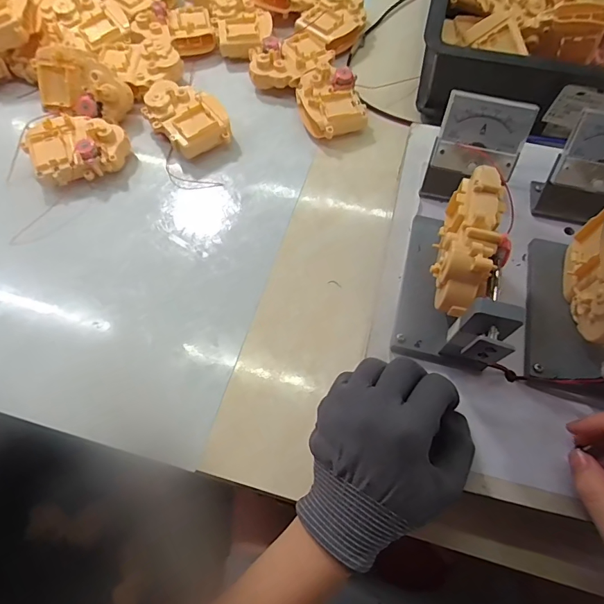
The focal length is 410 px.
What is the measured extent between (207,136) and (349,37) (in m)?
0.243

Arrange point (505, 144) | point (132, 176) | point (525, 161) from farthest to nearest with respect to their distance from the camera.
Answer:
point (132, 176) > point (525, 161) > point (505, 144)

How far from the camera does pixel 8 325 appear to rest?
0.415 m

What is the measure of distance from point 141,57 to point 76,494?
950 mm

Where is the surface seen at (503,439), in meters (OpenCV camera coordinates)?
(0.139, 0.095, 0.272)

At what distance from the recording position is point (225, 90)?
0.529 metres

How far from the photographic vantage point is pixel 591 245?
285mm

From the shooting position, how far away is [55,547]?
940 millimetres

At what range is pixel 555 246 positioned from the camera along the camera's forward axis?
328 mm

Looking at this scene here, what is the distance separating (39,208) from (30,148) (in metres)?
0.064

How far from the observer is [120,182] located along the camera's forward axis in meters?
0.455

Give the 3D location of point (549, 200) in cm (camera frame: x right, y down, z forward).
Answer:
(20.5, -8.3, 33.0)

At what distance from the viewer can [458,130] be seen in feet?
1.039

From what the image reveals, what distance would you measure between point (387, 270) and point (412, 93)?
28.1cm

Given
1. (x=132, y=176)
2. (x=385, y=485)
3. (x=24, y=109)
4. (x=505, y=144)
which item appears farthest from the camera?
(x=24, y=109)

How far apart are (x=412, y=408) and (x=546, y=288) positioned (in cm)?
17.0

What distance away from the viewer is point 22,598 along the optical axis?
0.884 meters

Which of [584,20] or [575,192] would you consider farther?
[584,20]

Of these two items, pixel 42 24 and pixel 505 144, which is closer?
pixel 505 144

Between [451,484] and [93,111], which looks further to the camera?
[93,111]

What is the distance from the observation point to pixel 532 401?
10.98 inches

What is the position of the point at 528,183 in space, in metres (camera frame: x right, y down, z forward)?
(0.205, -0.106, 0.363)

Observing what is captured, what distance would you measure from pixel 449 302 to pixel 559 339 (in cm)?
10.7
